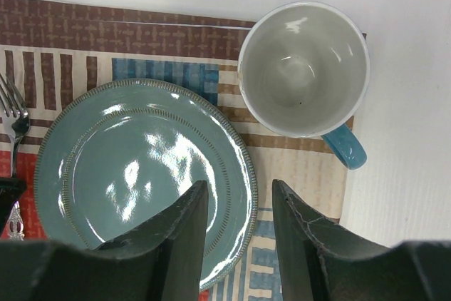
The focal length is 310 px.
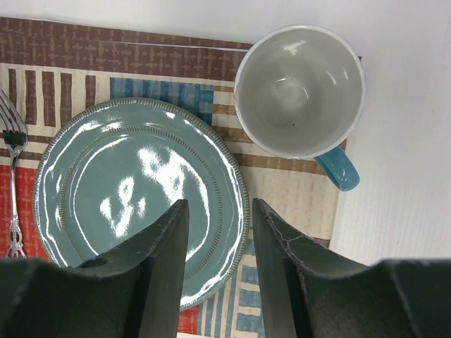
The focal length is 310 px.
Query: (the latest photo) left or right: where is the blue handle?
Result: right
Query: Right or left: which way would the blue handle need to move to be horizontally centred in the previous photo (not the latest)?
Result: left
